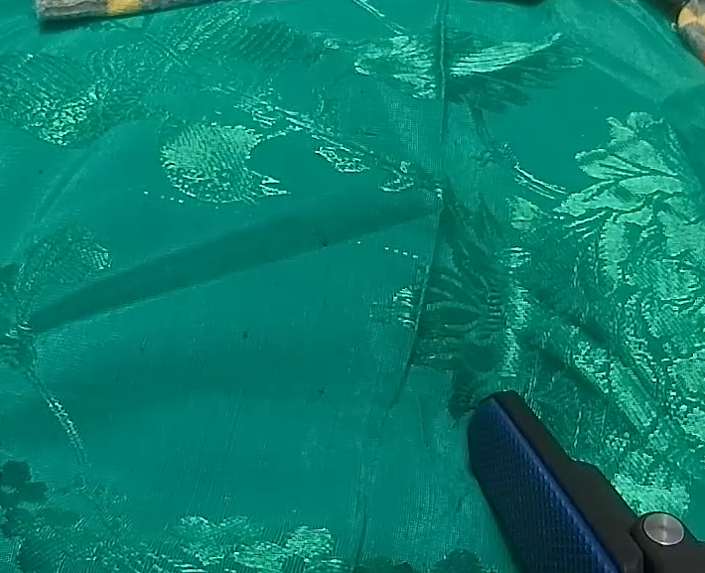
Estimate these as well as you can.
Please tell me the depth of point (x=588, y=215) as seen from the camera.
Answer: 13.4 cm
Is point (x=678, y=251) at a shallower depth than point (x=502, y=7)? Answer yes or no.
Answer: yes
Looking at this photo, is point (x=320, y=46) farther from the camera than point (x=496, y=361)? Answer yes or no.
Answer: yes
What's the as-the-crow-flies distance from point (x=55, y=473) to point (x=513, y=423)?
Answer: 7.5 cm
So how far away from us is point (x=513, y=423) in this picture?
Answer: 9.6 cm
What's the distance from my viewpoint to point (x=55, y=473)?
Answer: 8.9 cm
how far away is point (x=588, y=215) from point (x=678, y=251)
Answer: 2.6 cm
